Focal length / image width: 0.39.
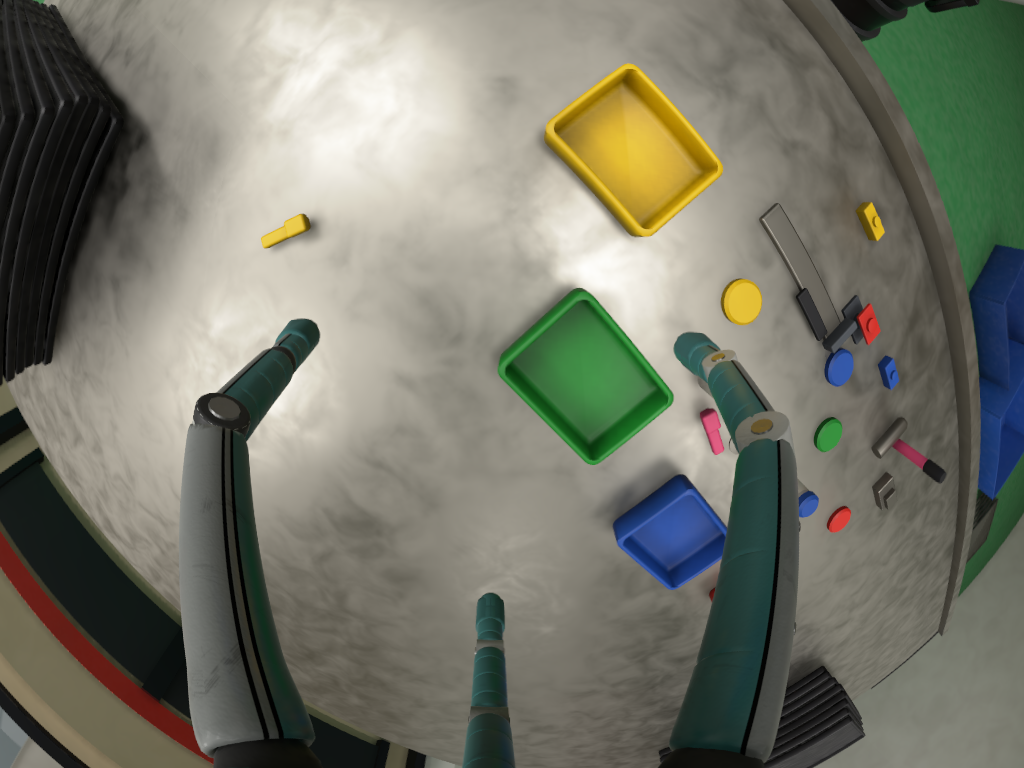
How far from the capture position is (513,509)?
41.3 centimetres

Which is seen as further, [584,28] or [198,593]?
[584,28]

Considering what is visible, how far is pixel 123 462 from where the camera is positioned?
0.42 metres

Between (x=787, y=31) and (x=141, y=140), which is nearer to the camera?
(x=787, y=31)

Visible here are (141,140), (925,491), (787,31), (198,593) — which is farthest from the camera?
(925,491)

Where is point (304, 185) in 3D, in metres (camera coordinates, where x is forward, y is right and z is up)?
(0.302, -0.191, 0.183)

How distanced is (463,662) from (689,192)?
2.248 ft

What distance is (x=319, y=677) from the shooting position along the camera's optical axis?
588 millimetres

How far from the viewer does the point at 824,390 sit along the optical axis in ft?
1.18

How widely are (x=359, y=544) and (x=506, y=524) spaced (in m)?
0.19

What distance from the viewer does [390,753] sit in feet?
5.12

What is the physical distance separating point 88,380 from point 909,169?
1152 mm

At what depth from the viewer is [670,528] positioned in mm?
418

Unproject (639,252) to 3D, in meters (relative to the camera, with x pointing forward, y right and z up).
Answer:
(0.321, 0.110, 0.114)

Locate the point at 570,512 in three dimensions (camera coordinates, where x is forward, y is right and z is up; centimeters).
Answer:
(41.3, 6.3, -13.9)

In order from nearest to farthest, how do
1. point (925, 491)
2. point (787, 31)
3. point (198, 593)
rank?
point (198, 593)
point (787, 31)
point (925, 491)

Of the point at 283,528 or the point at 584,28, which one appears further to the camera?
the point at 283,528

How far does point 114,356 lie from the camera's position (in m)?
0.36

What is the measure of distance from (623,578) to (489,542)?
0.18 meters

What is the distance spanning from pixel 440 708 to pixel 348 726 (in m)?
1.79

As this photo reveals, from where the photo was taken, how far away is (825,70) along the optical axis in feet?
0.77

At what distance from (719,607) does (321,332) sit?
37.9 centimetres

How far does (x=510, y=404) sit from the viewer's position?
37.1 cm
